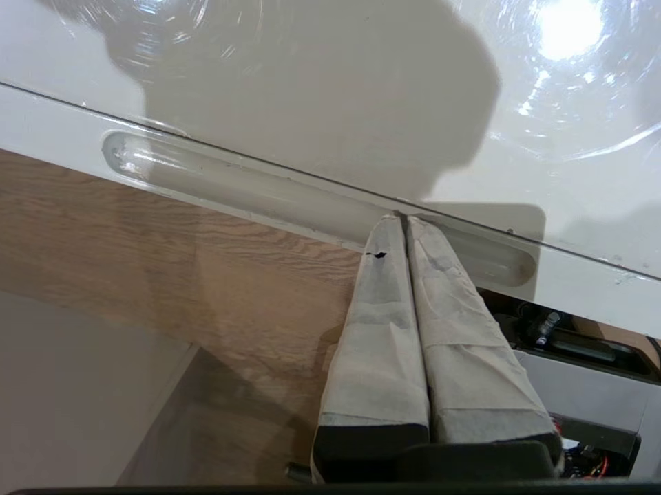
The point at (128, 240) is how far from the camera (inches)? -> 34.7
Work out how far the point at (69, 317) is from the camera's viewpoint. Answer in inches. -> 37.6
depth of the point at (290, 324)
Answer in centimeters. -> 91.2
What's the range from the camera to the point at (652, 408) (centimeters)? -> 57.5
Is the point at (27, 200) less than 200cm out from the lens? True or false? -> true
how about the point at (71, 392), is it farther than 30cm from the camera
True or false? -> true
